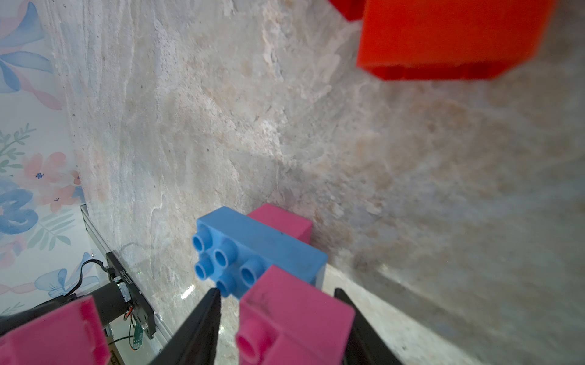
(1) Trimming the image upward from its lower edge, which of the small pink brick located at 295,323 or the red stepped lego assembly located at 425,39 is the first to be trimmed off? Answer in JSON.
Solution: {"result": "the small pink brick"}
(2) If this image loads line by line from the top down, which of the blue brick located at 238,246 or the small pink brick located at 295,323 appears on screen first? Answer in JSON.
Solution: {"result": "the blue brick"}
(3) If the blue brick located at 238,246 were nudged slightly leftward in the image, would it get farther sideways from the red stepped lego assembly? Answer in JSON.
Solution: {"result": "yes"}
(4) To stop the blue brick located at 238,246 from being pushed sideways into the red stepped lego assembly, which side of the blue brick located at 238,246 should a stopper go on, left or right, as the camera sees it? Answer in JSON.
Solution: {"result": "right"}
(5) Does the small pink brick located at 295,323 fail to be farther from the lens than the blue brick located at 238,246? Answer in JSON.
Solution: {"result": "yes"}
